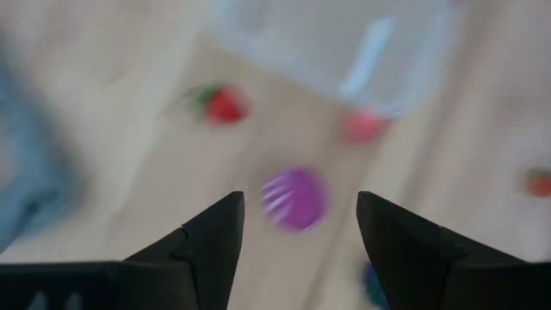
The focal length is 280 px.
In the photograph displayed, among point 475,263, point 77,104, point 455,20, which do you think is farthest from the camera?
point 455,20

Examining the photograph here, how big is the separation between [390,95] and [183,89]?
189 millimetres

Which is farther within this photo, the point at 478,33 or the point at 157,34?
the point at 478,33

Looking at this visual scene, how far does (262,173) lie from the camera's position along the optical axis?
255 millimetres

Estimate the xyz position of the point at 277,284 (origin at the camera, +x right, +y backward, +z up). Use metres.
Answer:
(0.000, -0.261, -0.119)

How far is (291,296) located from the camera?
0.263 meters

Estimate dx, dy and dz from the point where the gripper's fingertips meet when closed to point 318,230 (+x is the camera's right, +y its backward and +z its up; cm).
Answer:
(2.9, -15.2, -4.9)

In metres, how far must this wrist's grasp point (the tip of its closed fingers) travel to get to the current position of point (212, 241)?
0.048

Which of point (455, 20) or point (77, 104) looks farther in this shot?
point (455, 20)

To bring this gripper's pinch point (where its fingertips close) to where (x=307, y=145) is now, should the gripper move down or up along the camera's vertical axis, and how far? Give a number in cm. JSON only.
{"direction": "up", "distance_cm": 3.0}

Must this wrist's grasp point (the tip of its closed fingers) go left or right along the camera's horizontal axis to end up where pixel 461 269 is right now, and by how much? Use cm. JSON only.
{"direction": "right", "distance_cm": 2.6}

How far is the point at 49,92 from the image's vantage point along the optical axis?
237mm

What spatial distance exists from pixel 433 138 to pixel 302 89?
0.441 ft

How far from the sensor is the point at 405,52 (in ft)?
0.849

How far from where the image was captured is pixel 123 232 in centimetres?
24.8

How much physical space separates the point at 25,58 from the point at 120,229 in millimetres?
165

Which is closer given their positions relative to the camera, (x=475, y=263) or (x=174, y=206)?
(x=475, y=263)

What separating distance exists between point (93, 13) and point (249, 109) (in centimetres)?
15.6

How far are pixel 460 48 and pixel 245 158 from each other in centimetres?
22.9

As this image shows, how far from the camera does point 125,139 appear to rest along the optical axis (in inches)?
9.62

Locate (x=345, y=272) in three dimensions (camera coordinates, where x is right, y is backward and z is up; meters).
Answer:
(0.065, -0.266, -0.110)

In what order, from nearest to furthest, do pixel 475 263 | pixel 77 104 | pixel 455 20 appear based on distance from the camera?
1. pixel 475 263
2. pixel 77 104
3. pixel 455 20

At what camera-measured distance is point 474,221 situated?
273 mm

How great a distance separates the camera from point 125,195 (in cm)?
24.7

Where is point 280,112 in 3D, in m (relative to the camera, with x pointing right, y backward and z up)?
(0.002, -0.254, 0.041)

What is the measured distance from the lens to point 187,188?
25.0 centimetres

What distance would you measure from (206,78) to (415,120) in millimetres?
198
